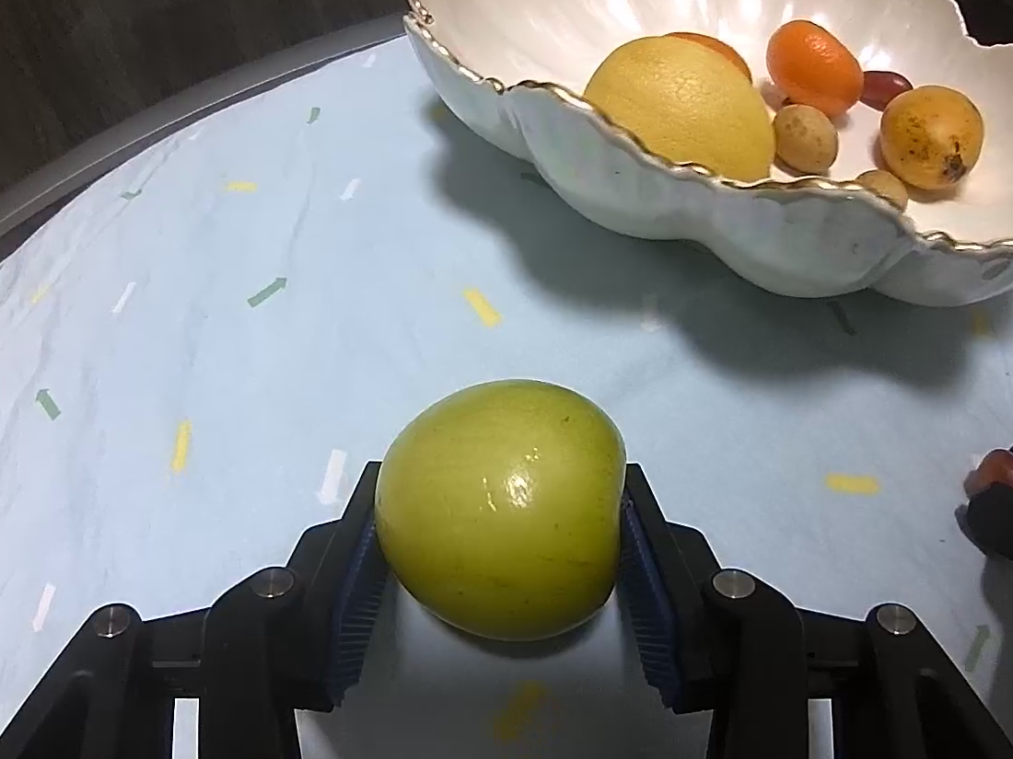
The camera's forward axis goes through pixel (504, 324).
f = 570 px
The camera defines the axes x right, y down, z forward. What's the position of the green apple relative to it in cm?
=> [0.0, 2.3, 8.4]
